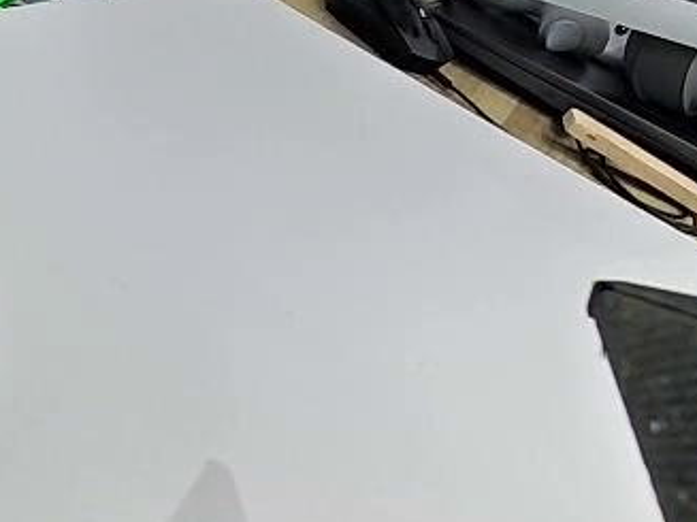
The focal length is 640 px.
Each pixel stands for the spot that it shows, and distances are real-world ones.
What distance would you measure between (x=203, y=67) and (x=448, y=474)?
23.0cm

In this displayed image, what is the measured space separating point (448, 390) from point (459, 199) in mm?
131

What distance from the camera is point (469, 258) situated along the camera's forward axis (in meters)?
0.28

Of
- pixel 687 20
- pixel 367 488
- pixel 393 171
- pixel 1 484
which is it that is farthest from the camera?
pixel 687 20

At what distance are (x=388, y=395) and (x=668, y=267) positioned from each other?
0.22 m

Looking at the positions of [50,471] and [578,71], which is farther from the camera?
[578,71]

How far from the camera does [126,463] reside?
14.4 centimetres

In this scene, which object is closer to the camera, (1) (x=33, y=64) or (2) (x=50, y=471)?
(2) (x=50, y=471)

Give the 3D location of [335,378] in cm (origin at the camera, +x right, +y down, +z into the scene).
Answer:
(-0.4, 3.5, 19.3)

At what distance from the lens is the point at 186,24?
34.8cm

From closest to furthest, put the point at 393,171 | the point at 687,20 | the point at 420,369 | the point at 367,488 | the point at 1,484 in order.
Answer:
1. the point at 1,484
2. the point at 367,488
3. the point at 420,369
4. the point at 393,171
5. the point at 687,20

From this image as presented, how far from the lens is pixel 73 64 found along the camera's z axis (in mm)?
270

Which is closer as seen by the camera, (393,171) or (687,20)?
(393,171)

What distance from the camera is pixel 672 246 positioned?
0.37 metres

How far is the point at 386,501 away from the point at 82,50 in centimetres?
23.4

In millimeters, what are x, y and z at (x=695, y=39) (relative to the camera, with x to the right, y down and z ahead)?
(227, -145, 457)

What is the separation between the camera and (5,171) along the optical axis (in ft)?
0.67

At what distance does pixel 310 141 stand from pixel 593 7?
0.926 ft

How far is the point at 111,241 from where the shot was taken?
198mm

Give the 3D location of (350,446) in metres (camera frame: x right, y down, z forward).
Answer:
(0.000, 0.051, 0.176)

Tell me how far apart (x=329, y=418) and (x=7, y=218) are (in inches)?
4.47

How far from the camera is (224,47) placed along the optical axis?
1.132ft

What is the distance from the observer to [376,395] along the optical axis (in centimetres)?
19.5
